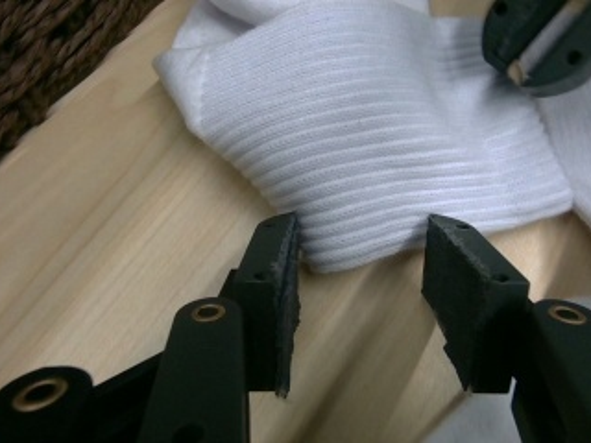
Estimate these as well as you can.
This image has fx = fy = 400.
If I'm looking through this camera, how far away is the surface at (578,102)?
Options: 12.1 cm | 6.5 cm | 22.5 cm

12.1 cm

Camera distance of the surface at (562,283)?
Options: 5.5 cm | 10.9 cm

10.9 cm

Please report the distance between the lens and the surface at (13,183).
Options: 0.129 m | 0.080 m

0.129 m

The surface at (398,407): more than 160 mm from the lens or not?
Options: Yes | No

No

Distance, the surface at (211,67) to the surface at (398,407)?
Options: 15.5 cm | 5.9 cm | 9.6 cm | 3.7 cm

9.6 cm

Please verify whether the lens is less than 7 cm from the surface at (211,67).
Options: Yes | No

No

